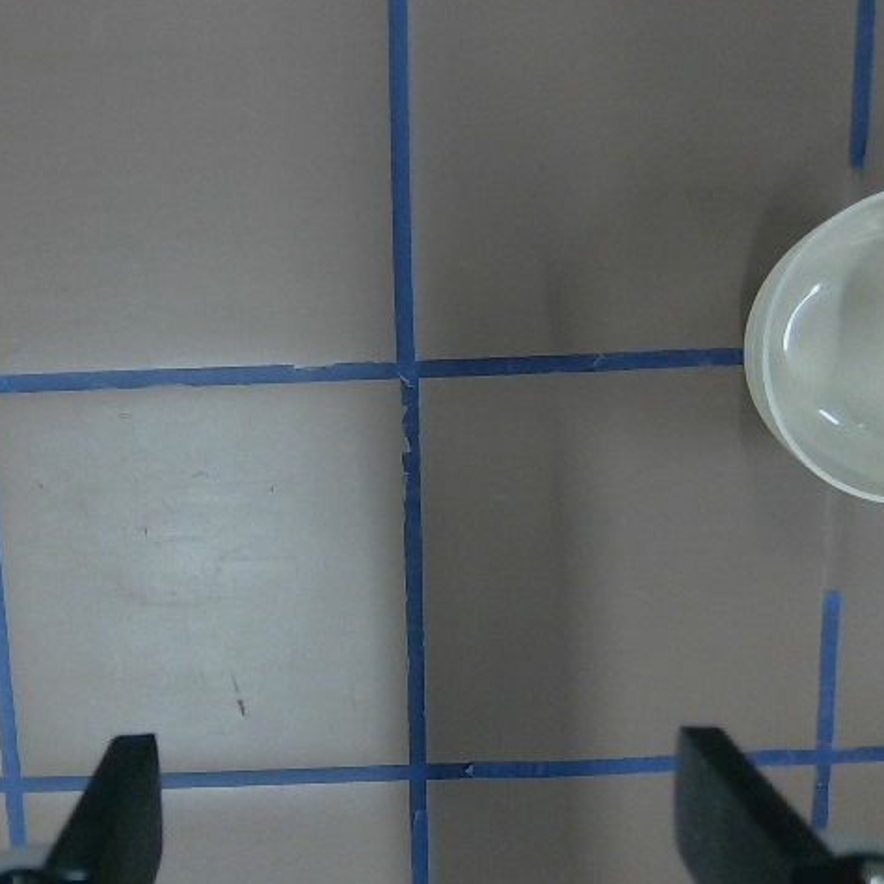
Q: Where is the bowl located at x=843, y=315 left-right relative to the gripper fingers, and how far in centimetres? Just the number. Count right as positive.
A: +25.9
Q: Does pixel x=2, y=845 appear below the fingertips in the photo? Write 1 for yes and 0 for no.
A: 1
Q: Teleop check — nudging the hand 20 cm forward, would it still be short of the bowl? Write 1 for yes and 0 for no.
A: 1
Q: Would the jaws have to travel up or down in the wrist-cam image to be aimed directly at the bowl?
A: up
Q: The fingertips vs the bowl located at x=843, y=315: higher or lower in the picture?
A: lower
